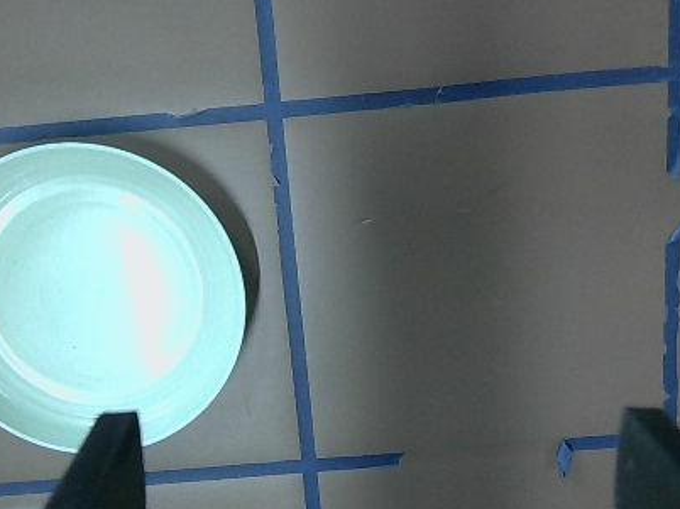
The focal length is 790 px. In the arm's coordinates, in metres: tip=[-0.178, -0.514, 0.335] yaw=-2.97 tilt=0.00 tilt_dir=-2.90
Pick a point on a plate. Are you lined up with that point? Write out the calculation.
Plate: at (83, 281)
Spot straight below the gripper: (351, 191)
Offset right in the picture ≈ -0.168 m
Offset up in the picture ≈ -0.053 m
Picture right, in the arm's axes = (cos(yaw), sin(yaw)) = (cos(-2.97), sin(-2.97)) = (-0.985, -0.171)
Picture up, in the arm's axes = (-sin(yaw), cos(yaw)) = (0.171, -0.985)
Move = offset right × picture right + offset up × picture up = -0.168 × (-0.985, -0.171) + (-0.053) × (0.171, -0.985) = (0.156, 0.081) m
New position = tip + move = (-0.178, -0.514) + (0.156, 0.081) = (-0.022, -0.433) m
Distance to move = √(0.156² + 0.081²) = 0.176 m
Lined up (within 0.02 m)? 0.176 ≥ 0.02, so no
